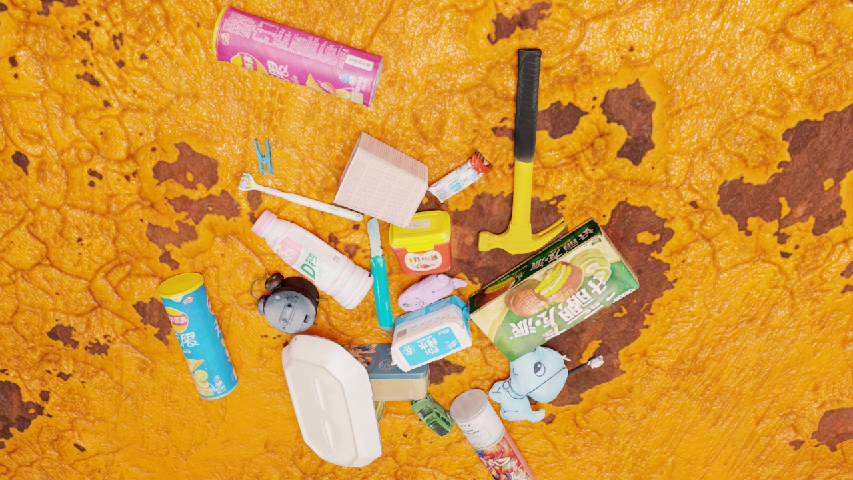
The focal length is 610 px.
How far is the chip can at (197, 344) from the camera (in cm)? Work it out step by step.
Edge pixels: (176, 275), (224, 395)
Physical size parallel to the image plane ≈ 21.5 cm
Size in the image = √((224 - 176)² + (395 - 275)²) = 129 px
Depth = focal length · physical size / size in the image = 610 · 21.5 / 129 = 101.7 cm
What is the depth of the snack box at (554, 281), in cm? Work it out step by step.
Edge pixels: (485, 335), (618, 251)
Physical size parallel to the image plane ≈ 24.3 cm
Size in the image = √((618 - 485)² + (335 - 251)²) = 157 px
Depth = focal length · physical size / size in the image = 610 · 24.3 / 157 = 94.4 cm
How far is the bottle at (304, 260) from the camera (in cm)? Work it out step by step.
Edge pixels: (257, 218), (365, 295)
Physical size parallel to the image plane ≈ 20.3 cm
Size in the image = √((365 - 257)² + (295 - 218)²) = 133 px
Depth = focal length · physical size / size in the image = 610 · 20.3 / 133 = 93.1 cm
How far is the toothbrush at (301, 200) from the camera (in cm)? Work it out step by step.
Edge pixels: (239, 181), (362, 214)
Physical size parallel to the image plane ≈ 19.1 cm
Size in the image = √((362 - 239)² + (214 - 181)²) = 127 px
Depth = focal length · physical size / size in the image = 610 · 19.1 / 127 = 91.7 cm
